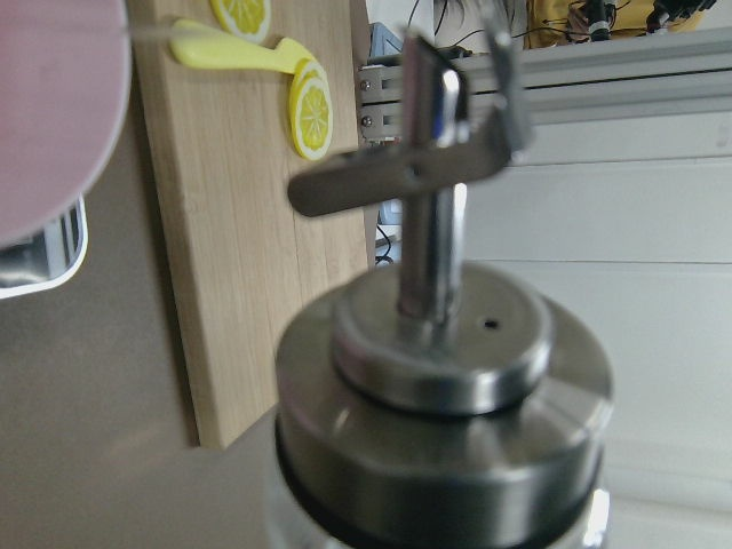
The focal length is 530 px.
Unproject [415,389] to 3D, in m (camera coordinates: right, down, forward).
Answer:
(0.012, 0.029, 0.130)

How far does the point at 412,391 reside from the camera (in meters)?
0.131

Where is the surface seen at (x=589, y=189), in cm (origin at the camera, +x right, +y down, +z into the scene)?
(93.0, -35.0, 221.2)

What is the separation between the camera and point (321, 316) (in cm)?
17.6

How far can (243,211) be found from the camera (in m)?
0.317

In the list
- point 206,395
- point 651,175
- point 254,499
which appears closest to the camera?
point 206,395

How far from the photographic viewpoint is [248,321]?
32.5cm

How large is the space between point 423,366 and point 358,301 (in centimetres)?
3.7

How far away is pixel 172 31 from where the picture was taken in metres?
0.254

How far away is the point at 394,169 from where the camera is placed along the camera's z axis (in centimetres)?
12.6

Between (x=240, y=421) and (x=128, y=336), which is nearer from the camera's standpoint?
(x=128, y=336)

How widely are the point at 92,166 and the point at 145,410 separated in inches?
8.09

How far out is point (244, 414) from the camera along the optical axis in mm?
323

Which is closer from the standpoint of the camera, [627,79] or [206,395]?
[206,395]

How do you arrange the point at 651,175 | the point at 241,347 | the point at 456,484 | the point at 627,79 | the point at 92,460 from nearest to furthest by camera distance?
the point at 456,484, the point at 92,460, the point at 241,347, the point at 627,79, the point at 651,175

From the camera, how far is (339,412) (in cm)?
13.9

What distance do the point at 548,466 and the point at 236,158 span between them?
0.814ft

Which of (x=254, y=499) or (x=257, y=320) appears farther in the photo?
(x=254, y=499)

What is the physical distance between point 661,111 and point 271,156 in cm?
31.1

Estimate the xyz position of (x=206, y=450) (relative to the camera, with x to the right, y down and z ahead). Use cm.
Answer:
(-9.6, 10.6, 31.5)

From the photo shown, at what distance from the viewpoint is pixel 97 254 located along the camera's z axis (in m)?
0.242

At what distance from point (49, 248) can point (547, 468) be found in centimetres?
18.6

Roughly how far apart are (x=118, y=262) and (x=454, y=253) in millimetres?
182
